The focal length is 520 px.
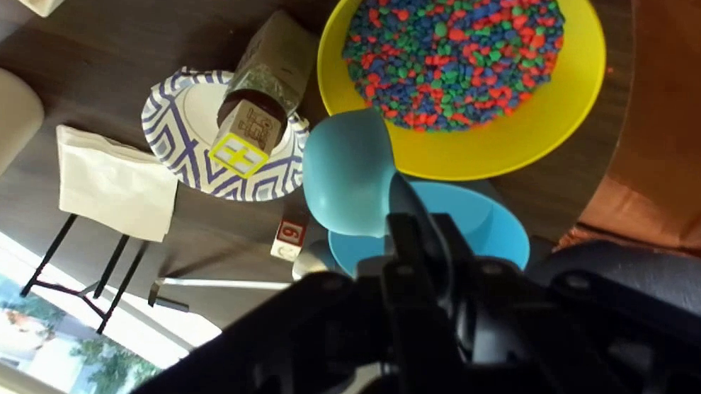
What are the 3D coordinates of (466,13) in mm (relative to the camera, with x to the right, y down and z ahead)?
(75, -120, 338)

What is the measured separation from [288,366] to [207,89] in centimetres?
36.7

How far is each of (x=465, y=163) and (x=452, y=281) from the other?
10.93 inches

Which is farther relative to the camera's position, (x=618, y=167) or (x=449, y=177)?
(x=618, y=167)

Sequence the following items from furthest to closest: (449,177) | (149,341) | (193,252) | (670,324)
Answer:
(149,341) → (193,252) → (449,177) → (670,324)

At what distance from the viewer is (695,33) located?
2.443ft

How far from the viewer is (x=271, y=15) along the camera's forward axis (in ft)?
1.28

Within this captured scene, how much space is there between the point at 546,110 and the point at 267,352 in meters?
0.34

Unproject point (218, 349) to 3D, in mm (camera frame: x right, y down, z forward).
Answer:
(-25, 28, 96)

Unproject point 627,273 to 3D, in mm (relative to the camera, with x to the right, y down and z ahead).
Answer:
(693, 191, 1341)

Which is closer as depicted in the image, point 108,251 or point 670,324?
point 670,324

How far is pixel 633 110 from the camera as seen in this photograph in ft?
2.48

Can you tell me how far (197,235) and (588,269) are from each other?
3.525 ft

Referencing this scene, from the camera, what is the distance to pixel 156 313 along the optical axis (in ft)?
3.88

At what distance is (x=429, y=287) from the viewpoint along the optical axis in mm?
119

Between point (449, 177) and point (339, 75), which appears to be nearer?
point (339, 75)

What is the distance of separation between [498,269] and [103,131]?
507mm

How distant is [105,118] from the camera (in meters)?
0.52

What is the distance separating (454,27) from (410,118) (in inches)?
3.16

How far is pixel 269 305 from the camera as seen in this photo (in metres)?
0.11

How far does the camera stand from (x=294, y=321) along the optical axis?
0.10 meters

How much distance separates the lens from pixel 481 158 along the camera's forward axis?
0.41 meters

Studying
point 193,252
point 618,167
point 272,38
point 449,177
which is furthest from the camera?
point 618,167
